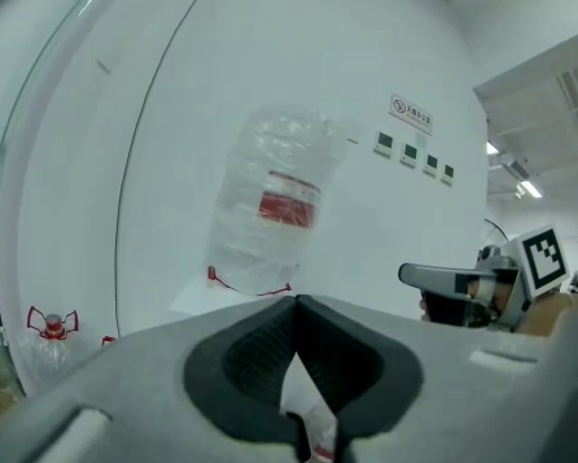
Which has the larger distance to the camera, the bottle at 280,199 or point 140,288?
point 140,288
Please tell me the depth of point 233,52 as seen from the camera. In inches, please.
~21.3 inches
Guess how far point 265,152 is from the lens. In inches, please.
~15.1 inches
Tell me how far into the scene point 390,84 sits, measured from the camera. In inches, please.
~25.8 inches
